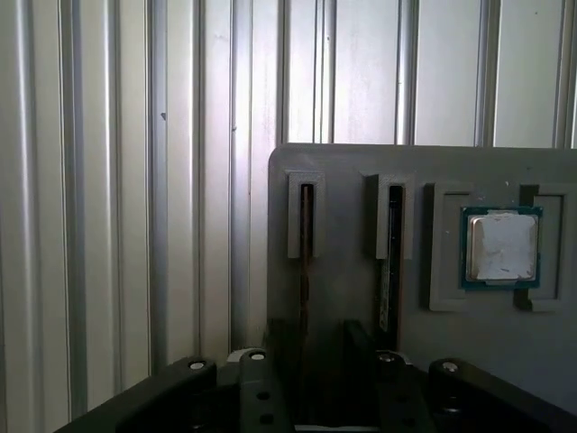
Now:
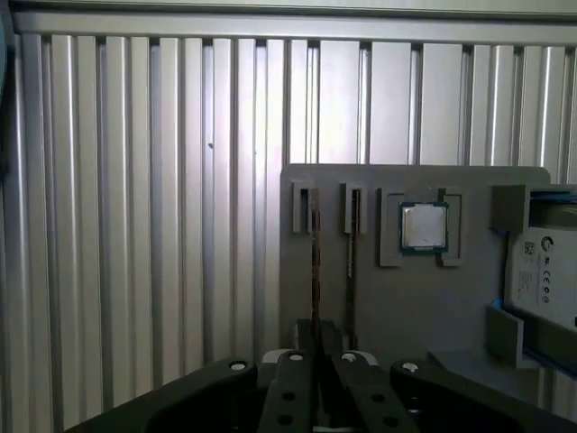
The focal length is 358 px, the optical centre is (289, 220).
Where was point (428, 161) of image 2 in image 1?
[507, 142]
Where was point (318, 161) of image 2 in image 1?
[333, 138]
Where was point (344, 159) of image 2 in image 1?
[375, 133]
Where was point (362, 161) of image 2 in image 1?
[403, 140]
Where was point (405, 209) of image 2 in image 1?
[472, 219]
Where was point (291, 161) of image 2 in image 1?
[290, 135]
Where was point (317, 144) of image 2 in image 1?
[331, 113]
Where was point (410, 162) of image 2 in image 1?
[478, 142]
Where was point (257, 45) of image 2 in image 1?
out of view
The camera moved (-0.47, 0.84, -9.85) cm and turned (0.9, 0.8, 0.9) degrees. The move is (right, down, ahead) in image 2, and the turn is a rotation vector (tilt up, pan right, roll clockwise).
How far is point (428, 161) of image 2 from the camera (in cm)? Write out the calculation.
Match in image 1: (507, 142)
Lens distortion: small
Without the rotation = (507, 142) rotated by (-0.9, -0.8, -0.9) degrees = (498, 145)
Shift in x = 498 - 428 = 70 px
Pixels from centre = 498 - 289 = 209 px
Depth = (focal length * move right - pixels from centre * move ahead) / shift = (358 * (-0.47) - 209 * (-9.85)) / 70 = (-168.26 - (-2058.65)) / 70 = 1890.39 / 70 = 27.0 cm
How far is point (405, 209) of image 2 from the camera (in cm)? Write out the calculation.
Match in image 1: (472, 219)
Lens distortion: small
Without the rotation = (472, 219) rotated by (-0.9, -0.8, -0.9) degrees = (466, 222)
Shift in x = 466 - 405 = 61 px
Pixels from centre = 466 - 289 = 177 px
Depth = (focal length * move right - pixels from centre * move ahead) / shift = (358 * (-0.47) - 177 * (-9.85)) / 61 = (-168.26 - (-1743.45)) / 61 = 1575.19 / 61 = 25.8 cm
